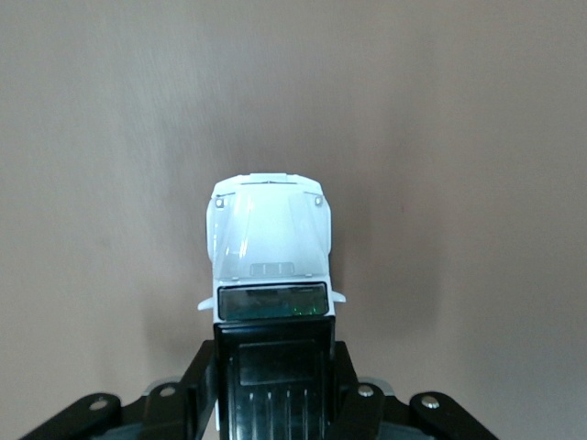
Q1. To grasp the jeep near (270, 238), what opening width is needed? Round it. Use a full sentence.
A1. Side to side, the width of the jeep near (270, 238) is about 5 centimeters.

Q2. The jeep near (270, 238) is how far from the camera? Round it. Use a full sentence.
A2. The camera sees the jeep near (270, 238) at a depth of 14 centimeters.

